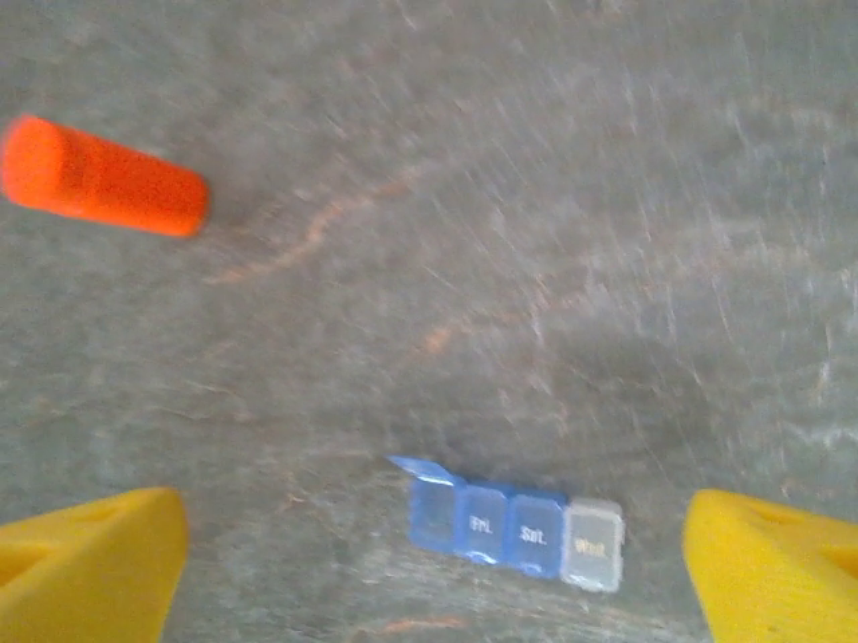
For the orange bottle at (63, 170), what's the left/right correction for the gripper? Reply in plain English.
That's 20.8 centimetres left.
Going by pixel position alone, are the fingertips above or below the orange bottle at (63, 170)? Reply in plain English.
The fingertips appear below the orange bottle at (63, 170) in the photo.
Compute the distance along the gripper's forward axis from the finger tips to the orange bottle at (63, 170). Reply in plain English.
It's 22.9 centimetres.
